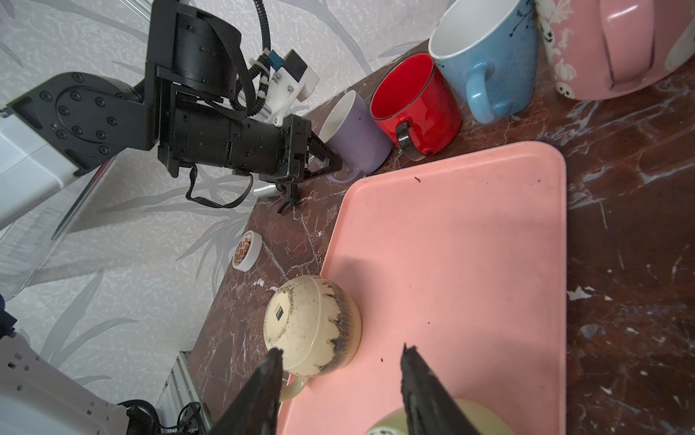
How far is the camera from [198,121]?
0.235m

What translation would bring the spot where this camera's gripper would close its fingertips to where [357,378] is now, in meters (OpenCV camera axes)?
(0.022, 0.112, 0.172)

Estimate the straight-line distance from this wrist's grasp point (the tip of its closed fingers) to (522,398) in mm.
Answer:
164

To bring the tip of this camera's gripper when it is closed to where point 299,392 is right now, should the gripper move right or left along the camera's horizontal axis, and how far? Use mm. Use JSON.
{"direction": "left", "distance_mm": 46}

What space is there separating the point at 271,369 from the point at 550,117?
30.9 cm

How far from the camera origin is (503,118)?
27.2cm

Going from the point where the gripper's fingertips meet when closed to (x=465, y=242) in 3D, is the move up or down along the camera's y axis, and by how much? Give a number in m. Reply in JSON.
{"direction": "up", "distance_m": 0.029}

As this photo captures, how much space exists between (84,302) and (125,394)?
9.49 inches

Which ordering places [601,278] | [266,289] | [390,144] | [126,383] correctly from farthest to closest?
[126,383], [266,289], [390,144], [601,278]

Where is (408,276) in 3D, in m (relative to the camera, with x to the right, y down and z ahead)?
(0.078, 0.060, 0.272)

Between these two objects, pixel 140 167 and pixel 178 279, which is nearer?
pixel 140 167

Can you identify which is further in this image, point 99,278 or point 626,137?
point 99,278

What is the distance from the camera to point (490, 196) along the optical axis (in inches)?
9.59

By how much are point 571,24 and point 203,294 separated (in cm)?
85.3

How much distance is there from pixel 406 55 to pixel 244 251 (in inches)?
21.27

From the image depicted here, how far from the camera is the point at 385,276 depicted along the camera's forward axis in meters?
0.294

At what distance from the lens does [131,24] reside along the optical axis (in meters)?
0.617

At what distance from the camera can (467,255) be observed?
0.776 feet

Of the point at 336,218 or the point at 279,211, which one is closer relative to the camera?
the point at 336,218

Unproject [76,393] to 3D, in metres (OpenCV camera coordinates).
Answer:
(-0.322, 0.200, 0.299)

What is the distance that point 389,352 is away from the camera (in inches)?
9.93

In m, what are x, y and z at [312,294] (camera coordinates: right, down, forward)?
(-0.027, 0.074, 0.257)

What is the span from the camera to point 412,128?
28.1cm

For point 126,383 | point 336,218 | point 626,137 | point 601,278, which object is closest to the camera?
point 601,278

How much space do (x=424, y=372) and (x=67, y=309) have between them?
800 millimetres

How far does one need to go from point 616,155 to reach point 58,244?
90.3cm

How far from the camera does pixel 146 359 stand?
2.087 feet
